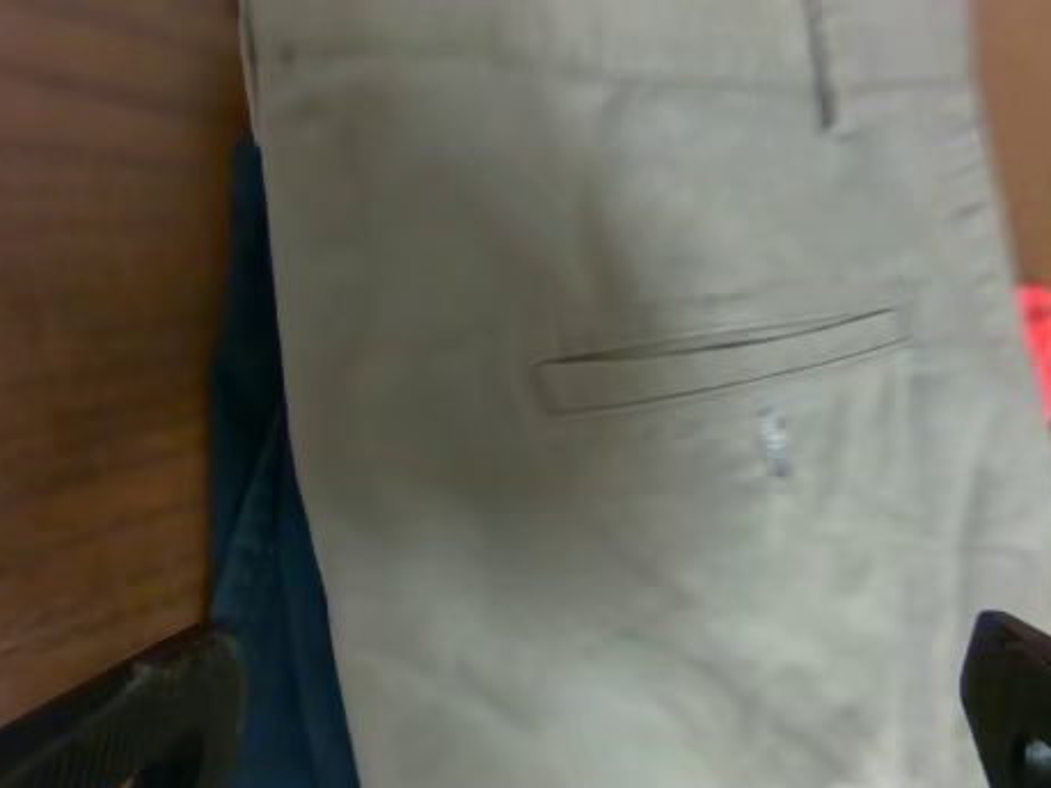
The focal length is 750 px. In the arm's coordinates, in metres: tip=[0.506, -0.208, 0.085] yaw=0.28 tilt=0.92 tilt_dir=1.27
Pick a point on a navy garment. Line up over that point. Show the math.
Navy garment: at (294, 779)
Where the gripper would land: (415, 664)
Offset right in the picture ≈ -0.016 m
Offset up in the picture ≈ -0.022 m
Picture right, in the arm's axes = (cos(yaw), sin(yaw)) = (cos(0.28), sin(0.28)) = (0.961, 0.276)
Picture up, in the arm's axes = (-sin(yaw), cos(yaw)) = (-0.276, 0.961)
Move = offset right · picture right + offset up · picture up = -0.016 · (0.961, 0.276) + (-0.022) · (-0.276, 0.961) = (-0.009, -0.026) m
Target = tip + move = (0.506, -0.208) + (-0.009, -0.026) = (0.497, -0.234) m
Length of the move = √((-0.009)² + (-0.026)²) = 0.028 m
Lined up before the move (within 0.02 m)? 0.028 ≥ 0.02, so no
